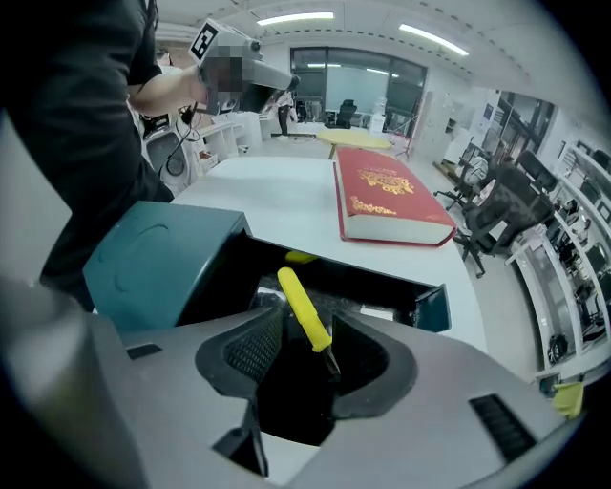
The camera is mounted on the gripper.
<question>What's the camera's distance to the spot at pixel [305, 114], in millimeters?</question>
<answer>3310 millimeters</answer>
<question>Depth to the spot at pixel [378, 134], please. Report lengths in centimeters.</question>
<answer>315.3 centimeters</answer>
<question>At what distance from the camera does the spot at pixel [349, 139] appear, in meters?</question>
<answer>0.876 meters</answer>
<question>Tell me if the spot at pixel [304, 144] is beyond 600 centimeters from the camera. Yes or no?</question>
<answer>No</answer>
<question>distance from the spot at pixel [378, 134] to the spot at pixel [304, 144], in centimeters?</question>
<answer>208.2 centimeters</answer>
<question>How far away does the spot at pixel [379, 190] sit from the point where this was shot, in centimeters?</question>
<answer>20.5 centimeters</answer>
